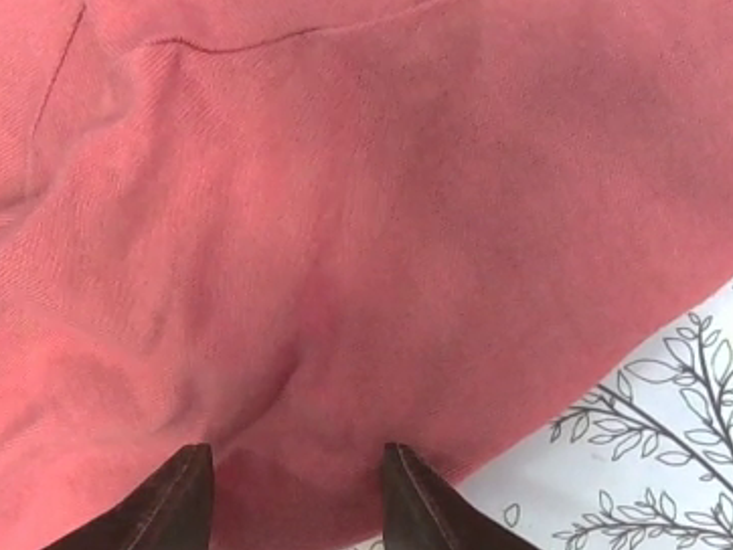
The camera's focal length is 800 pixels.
<question>Say the depth of pixel [549, 231]. Roughly is fine. Tell me briefly.</question>
<answer>It's roughly 5 in from the lens.</answer>
<question>How far into the scene is pixel [731, 542], counting from the camera? Roughly is fine. Tell me briefly.</question>
<answer>I'd say 6 in.</answer>
<question>Estimate the distance from the camera to pixel [345, 15]. Roughly is fine. Tell me briefly.</question>
<answer>Estimated at 5 in.</answer>
<question>What distance separates pixel [519, 389] from the camera? Roughly is fine. Tell me briefly.</question>
<answer>I'd say 6 in.</answer>
<question>Could you estimate how far pixel [175, 314] is from the camera? Roughly is fine. Tell me briefly.</question>
<answer>Its depth is about 6 in.</answer>
<question>What depth would a depth sensor at the camera report for pixel [203, 304]? Roughly is fine. Tell me briefly.</question>
<answer>Roughly 6 in from the viewpoint.</answer>
<question>Compute the depth of pixel [474, 110] in camera coordinates. Roughly is fine. Tell me briefly.</question>
<answer>Approximately 5 in.</answer>
